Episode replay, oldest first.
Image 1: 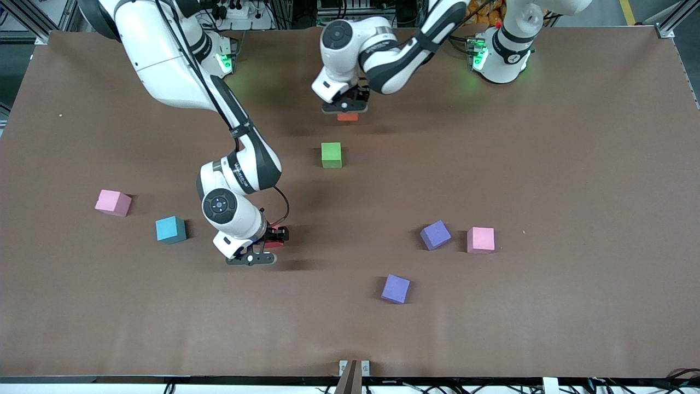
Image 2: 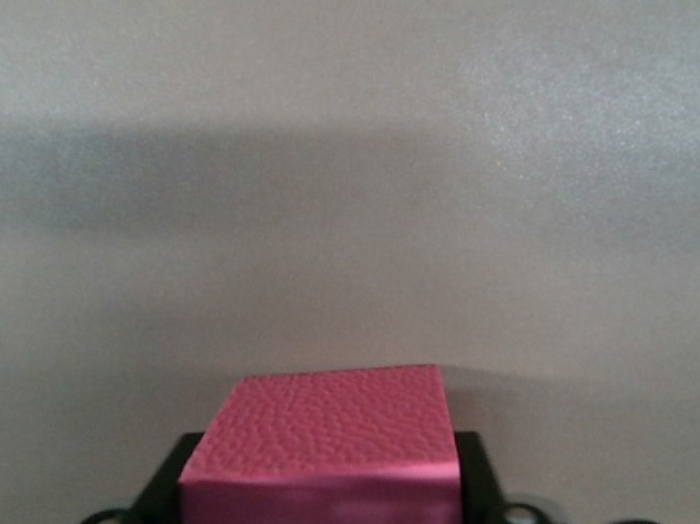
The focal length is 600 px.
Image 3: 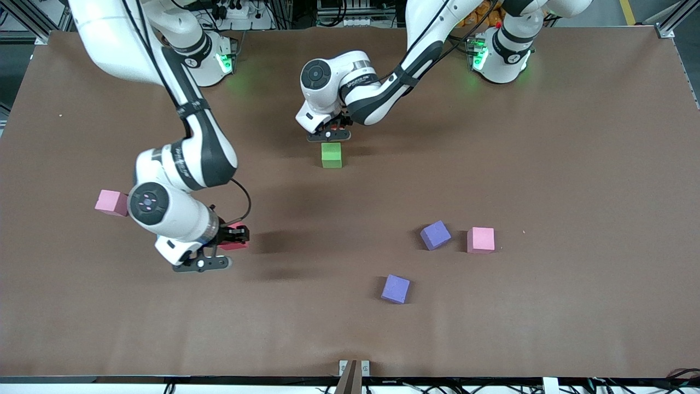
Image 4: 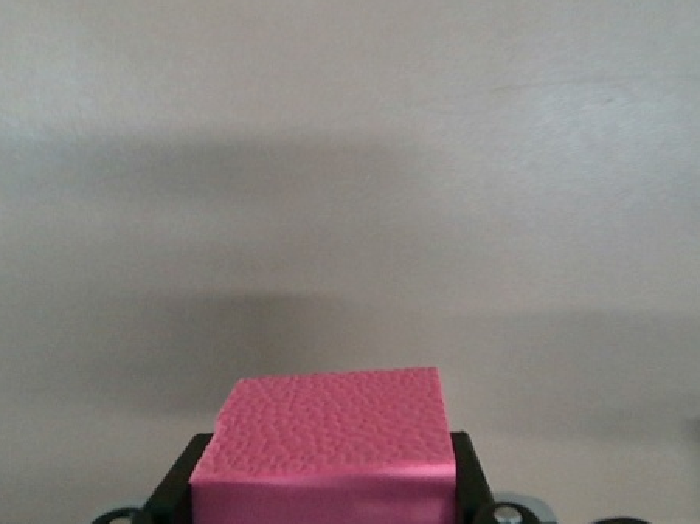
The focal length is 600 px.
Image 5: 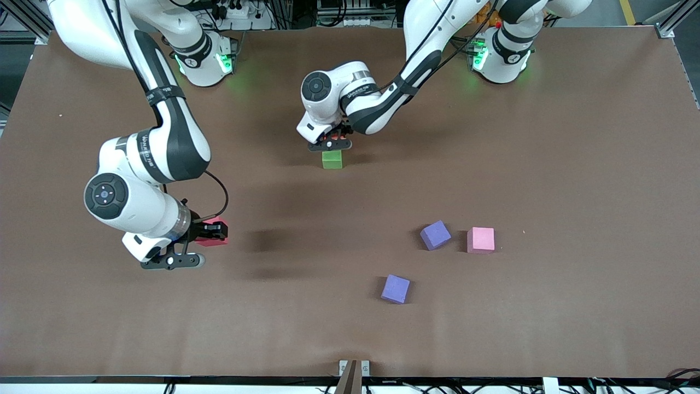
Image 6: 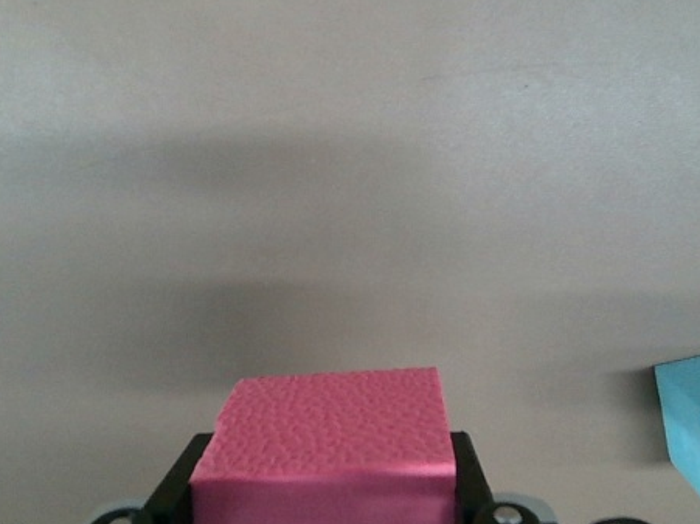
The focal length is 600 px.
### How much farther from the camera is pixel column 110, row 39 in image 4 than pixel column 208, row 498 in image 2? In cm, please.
16.2

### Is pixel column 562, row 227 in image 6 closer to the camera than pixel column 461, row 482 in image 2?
no

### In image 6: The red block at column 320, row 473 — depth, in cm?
13.3

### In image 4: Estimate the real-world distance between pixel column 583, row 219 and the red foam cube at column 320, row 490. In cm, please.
20.8

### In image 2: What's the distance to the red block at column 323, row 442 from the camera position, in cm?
14.0

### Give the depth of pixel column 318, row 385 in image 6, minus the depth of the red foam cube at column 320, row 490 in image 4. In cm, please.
4.1

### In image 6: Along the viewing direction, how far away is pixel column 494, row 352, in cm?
34.4

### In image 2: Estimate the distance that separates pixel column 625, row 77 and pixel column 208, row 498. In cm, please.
14.8

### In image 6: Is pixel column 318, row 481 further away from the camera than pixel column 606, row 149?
no

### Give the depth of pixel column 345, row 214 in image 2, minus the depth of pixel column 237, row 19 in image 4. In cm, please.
-11.3

